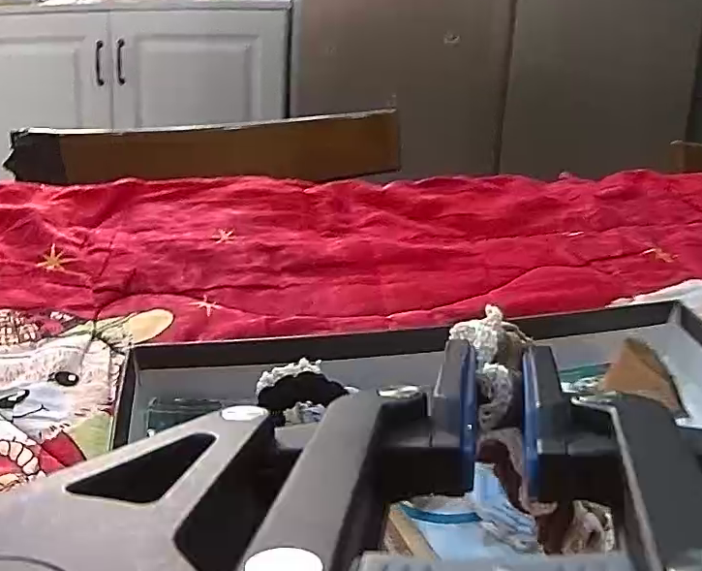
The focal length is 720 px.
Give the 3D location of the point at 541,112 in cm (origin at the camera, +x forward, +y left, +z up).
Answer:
(148.2, -40.7, 37.0)

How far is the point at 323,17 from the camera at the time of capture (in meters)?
1.36

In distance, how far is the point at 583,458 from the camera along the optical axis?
89 millimetres

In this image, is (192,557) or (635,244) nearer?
(192,557)

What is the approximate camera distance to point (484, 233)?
58.4 cm

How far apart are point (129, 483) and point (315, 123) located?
75.3 centimetres

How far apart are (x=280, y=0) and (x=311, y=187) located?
1.22m

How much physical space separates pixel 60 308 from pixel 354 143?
1.482 ft

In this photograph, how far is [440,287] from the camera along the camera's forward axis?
497 mm

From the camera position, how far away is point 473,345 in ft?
0.42

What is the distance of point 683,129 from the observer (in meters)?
1.54

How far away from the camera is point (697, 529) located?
0.208 ft

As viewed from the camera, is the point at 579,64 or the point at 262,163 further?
the point at 579,64

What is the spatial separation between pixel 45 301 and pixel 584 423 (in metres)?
0.43

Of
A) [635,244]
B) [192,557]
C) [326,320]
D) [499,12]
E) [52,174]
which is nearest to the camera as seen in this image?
[192,557]

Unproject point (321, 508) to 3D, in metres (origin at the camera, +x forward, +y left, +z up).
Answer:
(0.075, 0.004, -0.024)

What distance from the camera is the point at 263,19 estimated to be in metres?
1.69

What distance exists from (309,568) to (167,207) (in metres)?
0.55

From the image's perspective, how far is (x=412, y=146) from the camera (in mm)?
1490

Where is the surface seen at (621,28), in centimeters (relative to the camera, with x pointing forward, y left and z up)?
(141.7, -57.9, 55.7)

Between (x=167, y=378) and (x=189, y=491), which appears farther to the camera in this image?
(x=167, y=378)

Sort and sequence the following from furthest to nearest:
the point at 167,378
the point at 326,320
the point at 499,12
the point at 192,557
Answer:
1. the point at 499,12
2. the point at 326,320
3. the point at 167,378
4. the point at 192,557

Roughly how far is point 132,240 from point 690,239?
455 mm
